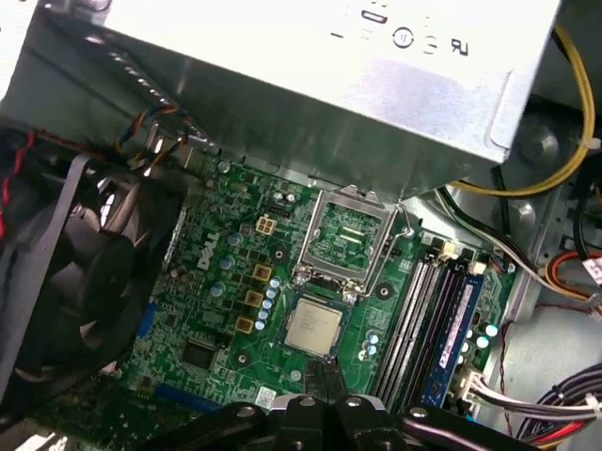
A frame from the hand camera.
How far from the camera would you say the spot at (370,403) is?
It's 0.110 meters away.
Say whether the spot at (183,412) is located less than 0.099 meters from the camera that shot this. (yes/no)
no
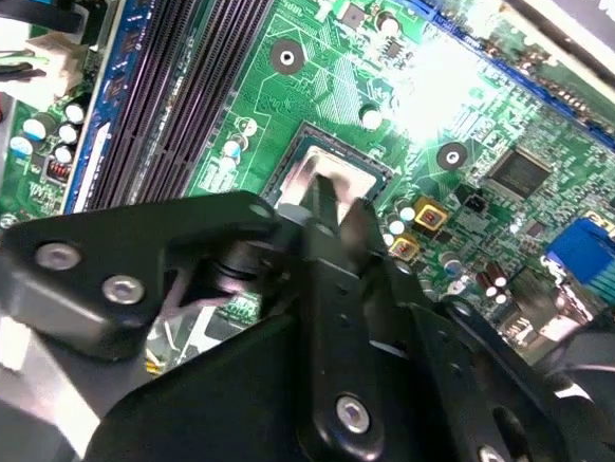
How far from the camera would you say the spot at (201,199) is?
It's 0.103 meters away.
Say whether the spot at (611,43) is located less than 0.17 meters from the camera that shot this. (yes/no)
yes
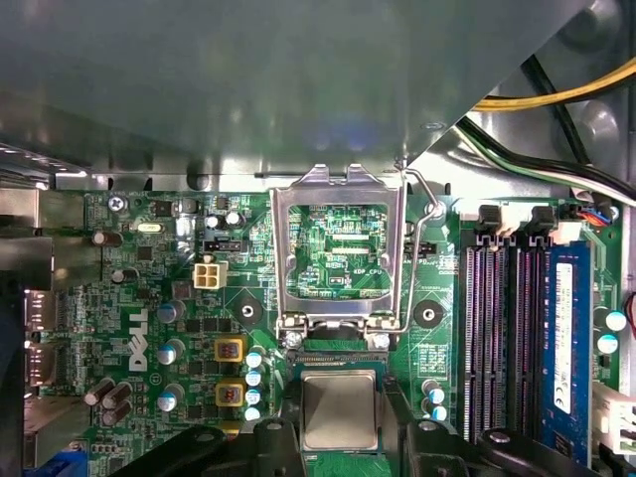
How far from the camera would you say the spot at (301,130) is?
It's 0.102 meters away.
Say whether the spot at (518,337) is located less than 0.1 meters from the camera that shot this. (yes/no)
no
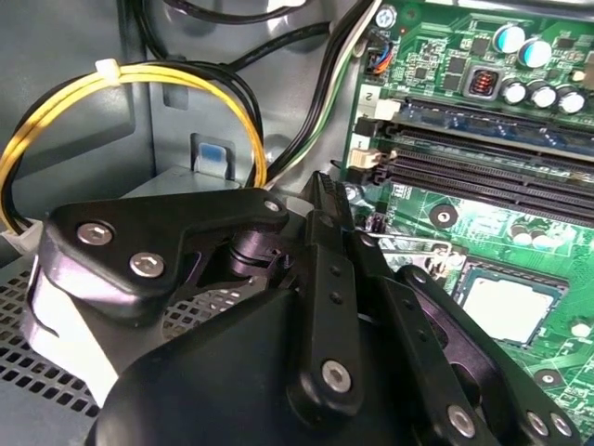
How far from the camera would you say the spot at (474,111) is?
It's 0.135 meters away.
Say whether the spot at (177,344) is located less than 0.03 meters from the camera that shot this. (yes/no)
no
